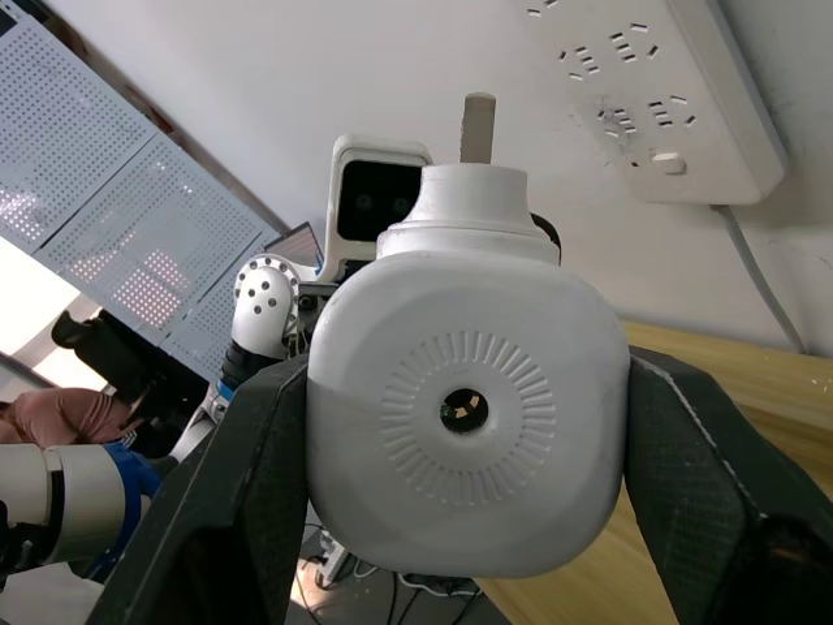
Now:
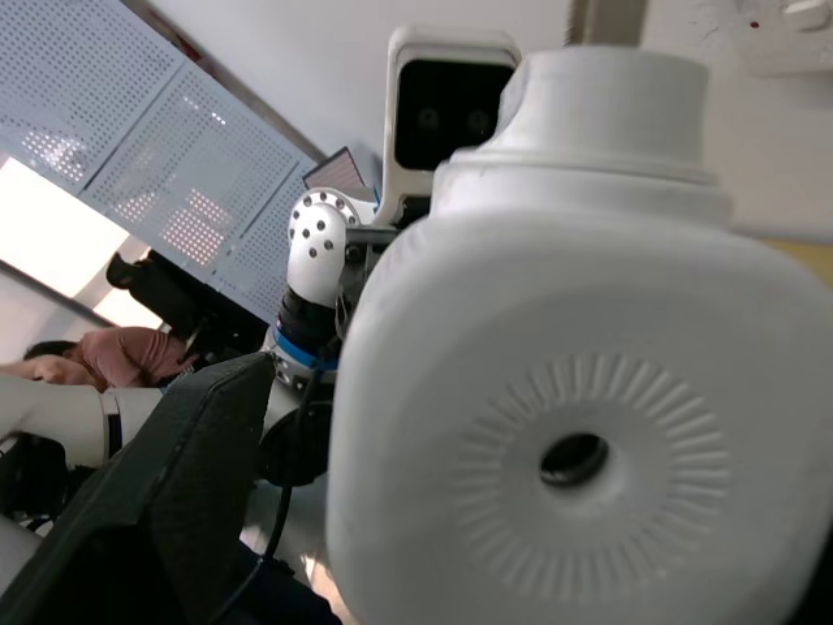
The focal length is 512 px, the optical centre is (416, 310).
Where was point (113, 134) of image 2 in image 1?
[77, 196]
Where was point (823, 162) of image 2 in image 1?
[704, 268]
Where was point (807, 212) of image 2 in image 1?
[700, 308]
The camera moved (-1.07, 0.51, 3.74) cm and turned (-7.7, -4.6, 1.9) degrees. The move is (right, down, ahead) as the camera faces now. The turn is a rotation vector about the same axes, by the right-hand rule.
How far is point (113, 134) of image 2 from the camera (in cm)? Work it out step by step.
In image 1: (77, 196)
Lens distortion: small
With the camera's turn undone = (77, 196) rotated by (7.7, 4.6, -1.9) degrees = (117, 139)
Parallax in y = 139 - 134 = 5 px, too small to triangulate
Estimated depth ≈ 134.9 cm
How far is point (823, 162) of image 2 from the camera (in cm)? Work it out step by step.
In image 1: (704, 268)
Lens distortion: small
With the camera's turn undone = (704, 268) rotated by (7.7, 4.6, -1.9) degrees = (765, 182)
Parallax in x = 765 - 823 = -58 px
Pixels from centre = 765 - 416 = 349 px
Depth = (focal length · move right - pixels from centre · move ahead) / parallax = (512 · (-1.07) - 349 · 3.74) / (-58) = (-547.84 - 1305.26) / (-58) = -1853.1 / (-58) = 31.9 cm
